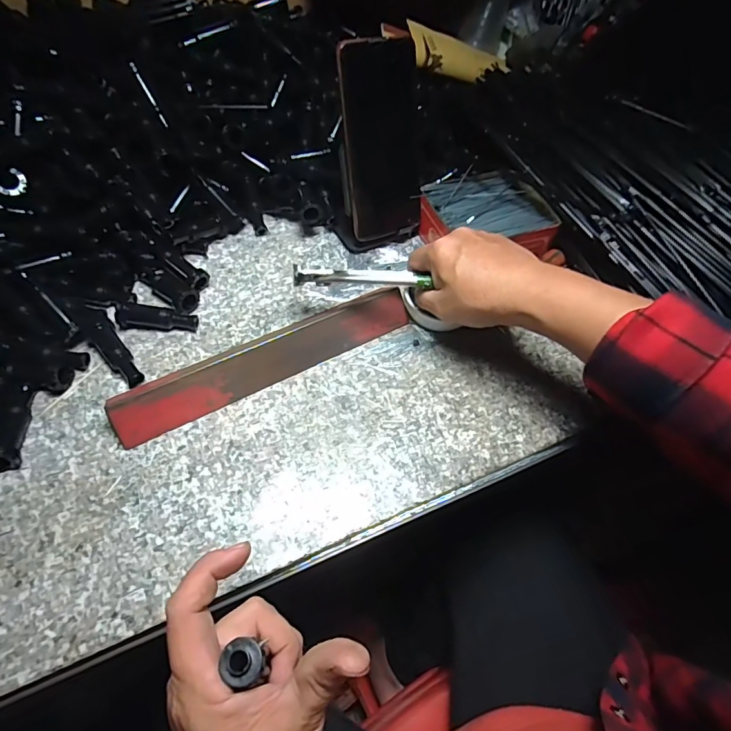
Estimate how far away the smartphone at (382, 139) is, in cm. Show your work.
Opposite edges: (373, 38), (386, 238)
Physical span across the line of sight ≈ 18.9 cm
Span in pixels = √((386 − 373)² + (238 − 38)²) = 200 px
Focal length ≈ 470 px
Depth = focal length × physical span ÷ span in pixels = 470 × 18.9 ÷ 200 = 44.4 cm
